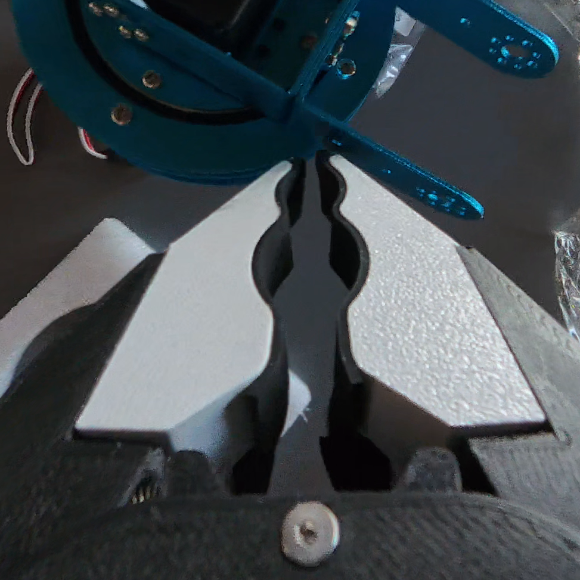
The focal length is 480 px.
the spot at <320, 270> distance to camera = 22 centimeters.
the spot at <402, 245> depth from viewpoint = 10 centimeters.
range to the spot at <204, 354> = 8 centimeters.
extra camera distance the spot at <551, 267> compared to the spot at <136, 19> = 11 centimeters.
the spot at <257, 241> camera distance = 10 centimeters.
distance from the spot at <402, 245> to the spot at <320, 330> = 13 centimeters.
